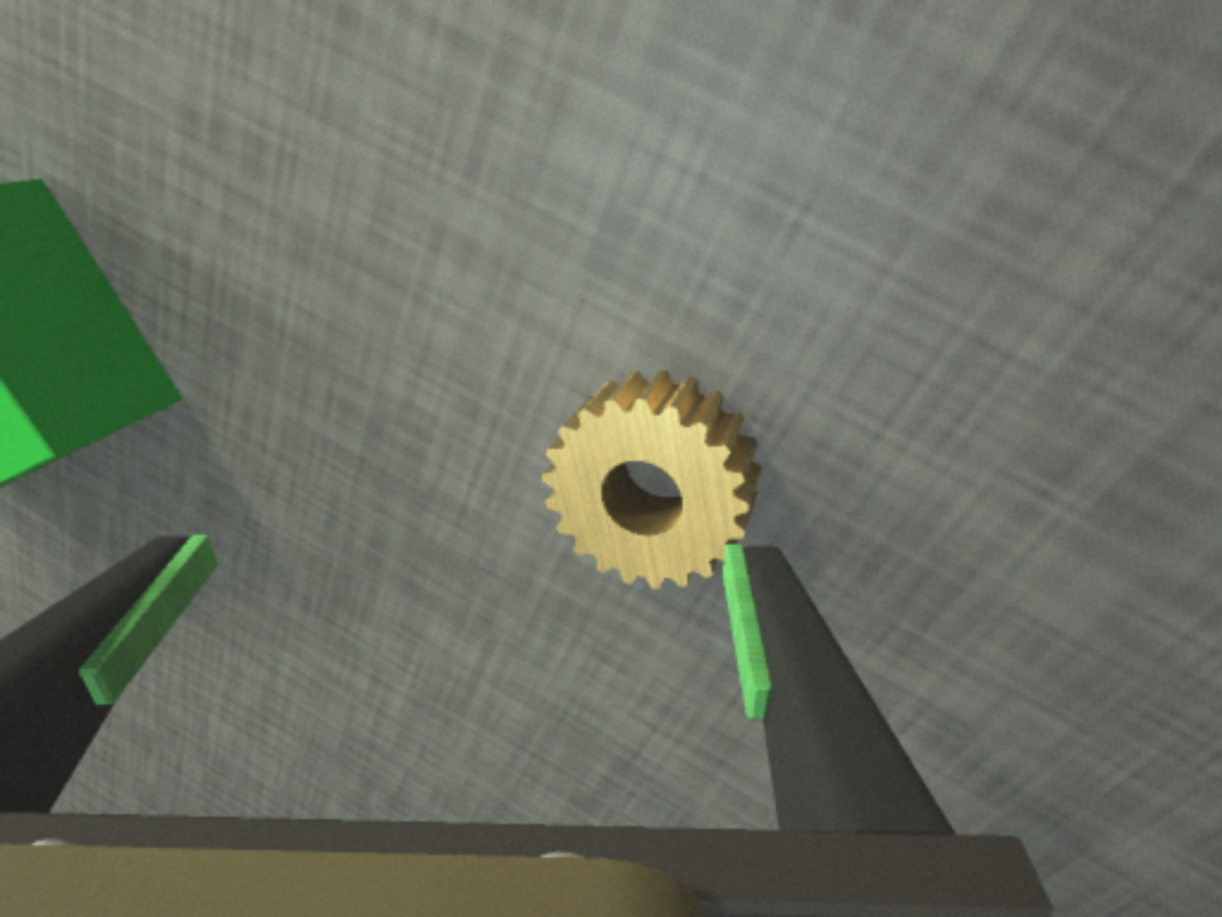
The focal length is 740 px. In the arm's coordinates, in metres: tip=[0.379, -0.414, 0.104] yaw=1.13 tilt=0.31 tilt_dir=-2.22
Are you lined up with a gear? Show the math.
Gear: pixel (631, 509)
Spot straight below the gripper: (554, 456)
Gap right in the image: about 0.012 m
Gap up in the image: about -0.011 m
Image right, in the arm's axes = (cos(yaw), sin(yaw)) = (cos(1.13), sin(1.13)) = (0.427, 0.904)
Image up, in the arm's axes = (-sin(yaw), cos(yaw)) = (-0.904, 0.427)
Move = gap right * image right + gap up * image up = 0.012 * (0.427, 0.904) + (-0.011) * (-0.904, 0.427) = (0.015, 0.006) m
Target = tip + move = (0.379, -0.414) + (0.015, 0.006) = (0.394, -0.408) m
Distance to move = sqrt(0.015^2 + 0.006^2) = 0.016 m
Lined up (within 0.02 m)? 0.016 < 0.02, so yes
